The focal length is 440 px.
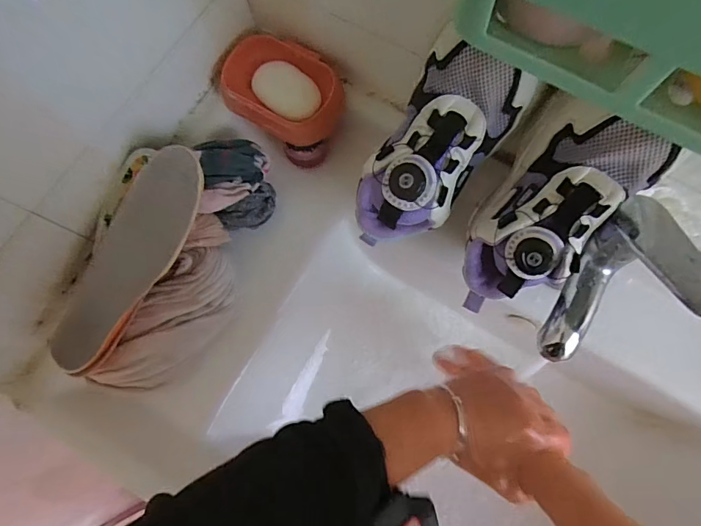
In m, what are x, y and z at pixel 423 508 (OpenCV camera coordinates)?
(0.053, 0.176, 0.316)

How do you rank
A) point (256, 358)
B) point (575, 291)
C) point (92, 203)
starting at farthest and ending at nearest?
1. point (256, 358)
2. point (92, 203)
3. point (575, 291)

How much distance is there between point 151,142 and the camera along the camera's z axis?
1.478ft

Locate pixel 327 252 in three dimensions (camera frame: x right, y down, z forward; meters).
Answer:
(-0.026, -0.012, 0.509)

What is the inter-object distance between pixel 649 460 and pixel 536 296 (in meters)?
0.246

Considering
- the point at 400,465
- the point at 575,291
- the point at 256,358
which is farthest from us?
the point at 256,358

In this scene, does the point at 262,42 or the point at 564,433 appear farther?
the point at 262,42

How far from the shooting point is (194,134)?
1.600 feet

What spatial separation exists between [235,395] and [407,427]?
0.695 ft

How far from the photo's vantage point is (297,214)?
1.607 ft

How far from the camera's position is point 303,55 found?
0.459 meters

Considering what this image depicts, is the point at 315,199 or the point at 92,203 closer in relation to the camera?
the point at 92,203

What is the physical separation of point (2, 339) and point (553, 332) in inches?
19.27

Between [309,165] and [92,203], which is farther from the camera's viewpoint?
[309,165]

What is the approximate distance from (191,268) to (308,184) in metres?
0.153

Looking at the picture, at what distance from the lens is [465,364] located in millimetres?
458

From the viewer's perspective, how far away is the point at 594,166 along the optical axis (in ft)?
0.975

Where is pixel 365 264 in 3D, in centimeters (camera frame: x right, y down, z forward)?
(2.0, 0.2, 54.6)

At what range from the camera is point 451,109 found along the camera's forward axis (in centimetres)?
32.2

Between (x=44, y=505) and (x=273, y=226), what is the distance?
56.6cm

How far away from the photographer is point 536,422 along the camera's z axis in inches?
14.48

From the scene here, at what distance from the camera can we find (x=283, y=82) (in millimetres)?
459

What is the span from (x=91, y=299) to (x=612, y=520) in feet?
1.538
